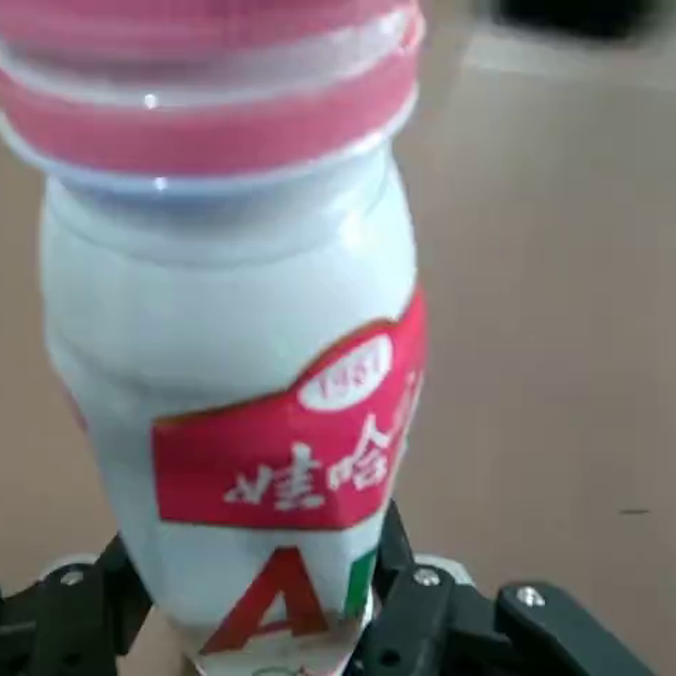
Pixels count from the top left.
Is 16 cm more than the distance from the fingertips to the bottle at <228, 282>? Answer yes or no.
yes
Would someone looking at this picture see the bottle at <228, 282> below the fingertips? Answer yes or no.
no
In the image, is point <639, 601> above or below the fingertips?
below
